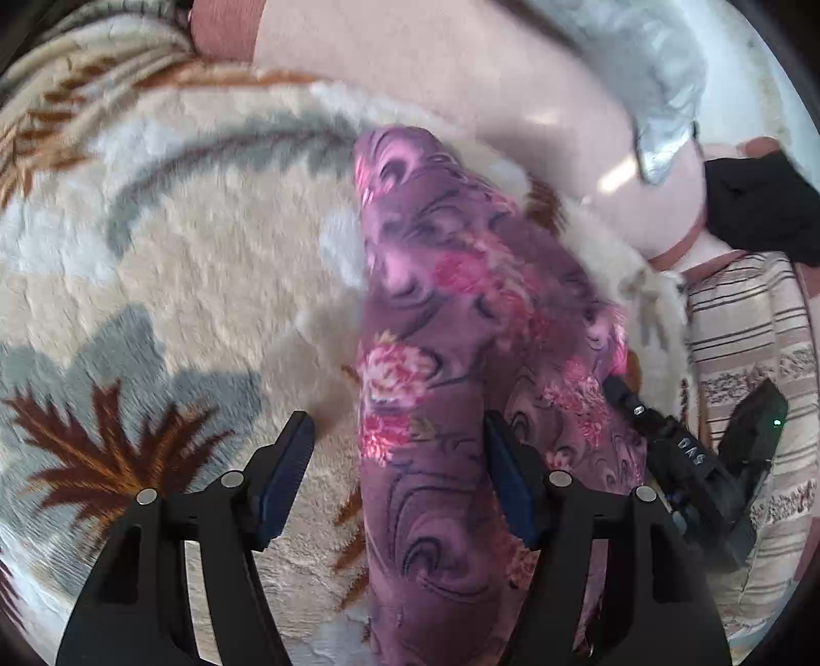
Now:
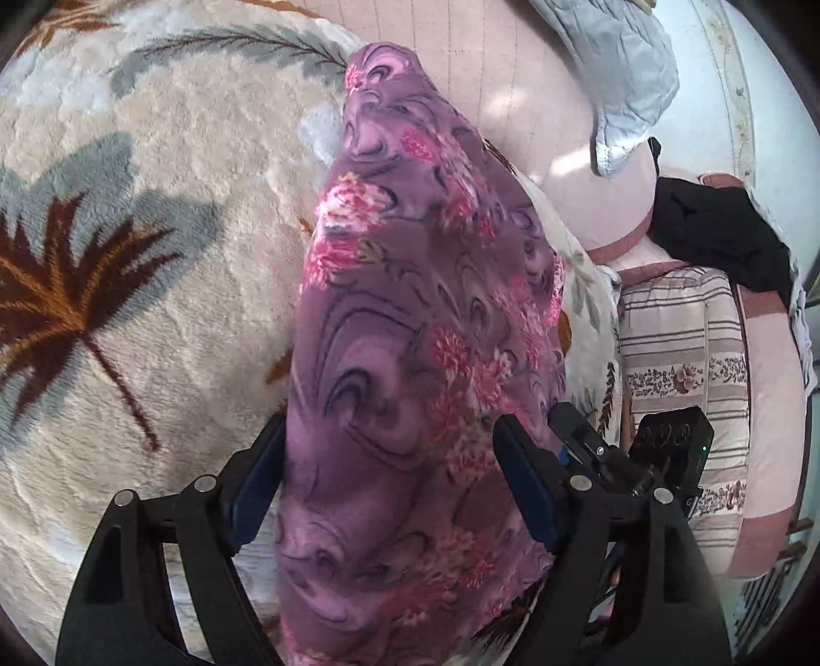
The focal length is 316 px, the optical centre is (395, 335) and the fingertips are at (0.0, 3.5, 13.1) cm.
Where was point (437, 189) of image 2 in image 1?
[483, 325]
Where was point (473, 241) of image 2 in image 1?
[531, 348]
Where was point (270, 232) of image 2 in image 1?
[315, 391]
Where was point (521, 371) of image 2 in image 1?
[581, 459]
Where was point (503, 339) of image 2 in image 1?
[555, 439]
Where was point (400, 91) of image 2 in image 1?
[421, 196]
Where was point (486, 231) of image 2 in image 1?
[543, 331]
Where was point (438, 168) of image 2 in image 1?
[480, 297]
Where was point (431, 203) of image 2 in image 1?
[479, 347]
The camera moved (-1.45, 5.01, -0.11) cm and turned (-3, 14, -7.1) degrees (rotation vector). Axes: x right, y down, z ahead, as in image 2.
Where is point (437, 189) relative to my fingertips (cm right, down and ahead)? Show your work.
Same point in image 1: (483, 325)
Lens distortion: too large to triangulate
Depth by eye ≈ 11.3 cm
Right of the camera ≈ 1.6 cm
Down from the camera ≈ -5.7 cm
From the fingertips = (right, down, depth) - fingertips = (1.6, -5.7, 11.3) - (0.0, 3.5, 13.1) = (1.6, -9.2, -1.8) cm
Between the fingers? no
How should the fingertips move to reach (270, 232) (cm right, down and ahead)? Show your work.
Same point in image 1: (315, 391)
Lens distortion: too large to triangulate
Depth by eye ≈ 11.3 cm
Right of the camera ≈ -4.9 cm
Down from the camera ≈ -4.0 cm
From the fingertips = (right, down, depth) - fingertips = (-4.9, -4.0, 11.3) - (0.0, 3.5, 13.1) = (-4.9, -7.5, -1.8) cm
Between the fingers? no
